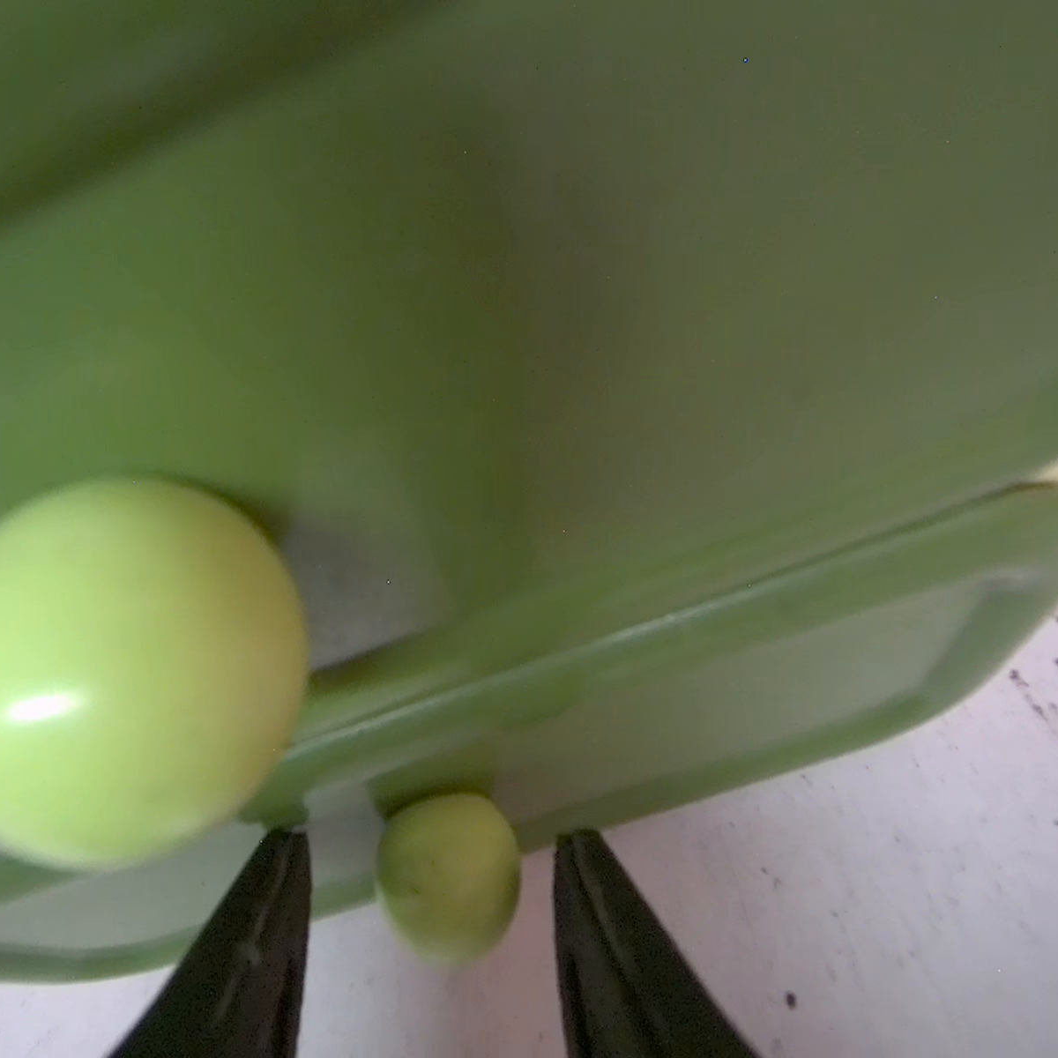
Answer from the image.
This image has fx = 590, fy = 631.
Determine the physical width of the bottom knob. In m, please. -> 0.023 metres
camera to the bottom knob distance pls
In m, please. -> 0.089 metres
